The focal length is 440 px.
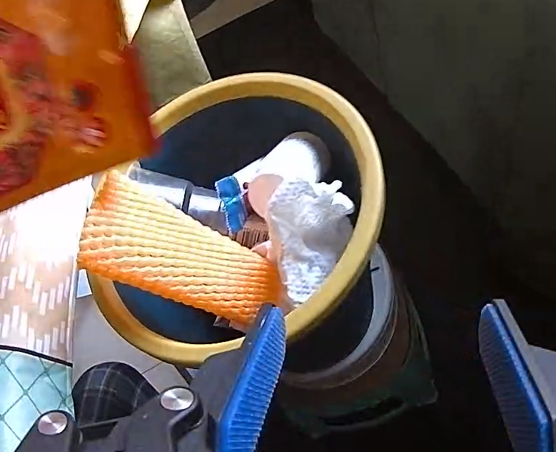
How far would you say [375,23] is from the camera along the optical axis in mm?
855

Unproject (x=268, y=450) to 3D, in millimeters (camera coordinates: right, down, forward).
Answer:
(-37, 442, 797)

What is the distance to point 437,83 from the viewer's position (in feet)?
2.40

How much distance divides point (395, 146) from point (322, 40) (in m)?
0.48

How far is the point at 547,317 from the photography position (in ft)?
2.38

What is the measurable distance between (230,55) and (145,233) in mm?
1269

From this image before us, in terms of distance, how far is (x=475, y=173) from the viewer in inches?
31.26

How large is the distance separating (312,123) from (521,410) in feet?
0.95

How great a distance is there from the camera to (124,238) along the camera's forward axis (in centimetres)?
25.2

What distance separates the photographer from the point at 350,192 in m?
0.31

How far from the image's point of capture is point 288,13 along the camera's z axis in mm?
1408

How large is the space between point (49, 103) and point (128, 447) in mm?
196

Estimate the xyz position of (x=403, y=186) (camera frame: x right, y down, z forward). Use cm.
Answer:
(28.4, -8.9, 96.8)

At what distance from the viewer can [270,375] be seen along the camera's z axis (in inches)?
4.27

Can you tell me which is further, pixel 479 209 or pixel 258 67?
pixel 258 67

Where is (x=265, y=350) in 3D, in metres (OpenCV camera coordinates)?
(-0.004, 0.031, 0.107)

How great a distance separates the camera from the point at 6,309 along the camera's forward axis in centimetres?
25.7

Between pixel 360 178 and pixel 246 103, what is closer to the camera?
pixel 360 178

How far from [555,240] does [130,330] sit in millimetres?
644

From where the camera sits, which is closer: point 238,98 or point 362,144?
point 362,144

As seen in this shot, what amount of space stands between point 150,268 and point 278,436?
681 mm

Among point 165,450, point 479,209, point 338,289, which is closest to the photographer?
point 165,450

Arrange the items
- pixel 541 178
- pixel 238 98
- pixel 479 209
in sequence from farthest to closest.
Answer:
pixel 479 209, pixel 541 178, pixel 238 98
